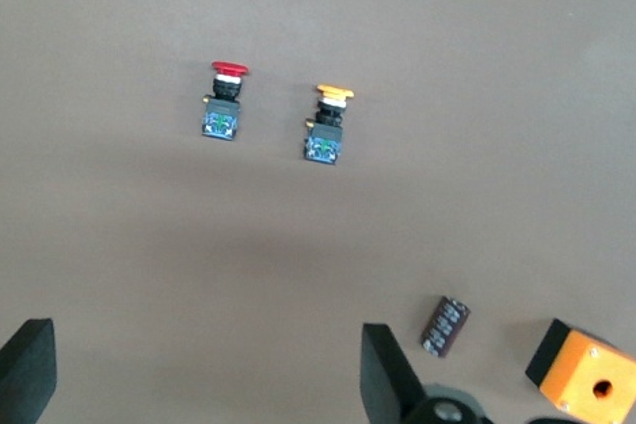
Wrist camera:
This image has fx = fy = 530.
**Robot self-check: advance 10in in gripper direction; still short of the red button seen at (225, 98)?**
Yes.

**Given the wrist camera frame, should the end effector be moved up or down to point directly at the red button seen at (225, 98)?**
Up.

